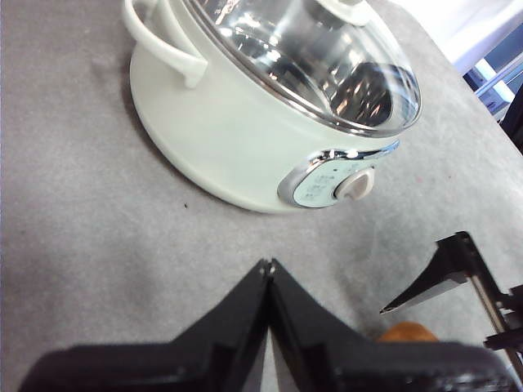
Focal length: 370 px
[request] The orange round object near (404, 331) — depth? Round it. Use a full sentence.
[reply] From where the picture was taken, the orange round object near (404, 331) is about 32 centimeters away.
